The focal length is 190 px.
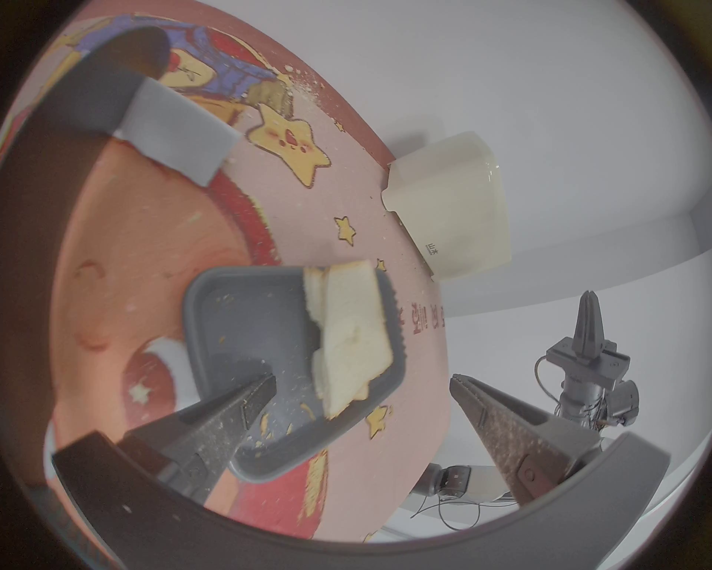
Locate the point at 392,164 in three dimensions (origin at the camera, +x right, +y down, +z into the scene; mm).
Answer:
(64, -196, 288)

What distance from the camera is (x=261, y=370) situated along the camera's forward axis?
9.0 cm

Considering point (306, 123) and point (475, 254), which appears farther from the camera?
point (475, 254)

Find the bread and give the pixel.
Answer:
(350, 333)

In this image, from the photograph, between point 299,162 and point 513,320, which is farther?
point 513,320

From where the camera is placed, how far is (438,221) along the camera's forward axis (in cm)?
25.9

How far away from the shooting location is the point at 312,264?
13.8cm

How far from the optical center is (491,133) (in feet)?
0.912

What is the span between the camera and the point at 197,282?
0.070 meters

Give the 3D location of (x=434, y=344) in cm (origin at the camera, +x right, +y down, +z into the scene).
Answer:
(14.6, 11.3, 33.1)

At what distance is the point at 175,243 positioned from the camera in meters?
0.070

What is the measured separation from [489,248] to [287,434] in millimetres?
351

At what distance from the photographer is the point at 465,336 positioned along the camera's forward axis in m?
0.895

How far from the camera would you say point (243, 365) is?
0.273ft

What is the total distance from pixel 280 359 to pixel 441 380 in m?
0.357

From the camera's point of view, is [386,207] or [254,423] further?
[386,207]

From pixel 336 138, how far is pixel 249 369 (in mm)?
239

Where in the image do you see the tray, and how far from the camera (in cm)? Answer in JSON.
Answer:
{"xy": [238, 319], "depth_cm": 8.5}

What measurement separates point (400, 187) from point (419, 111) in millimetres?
176
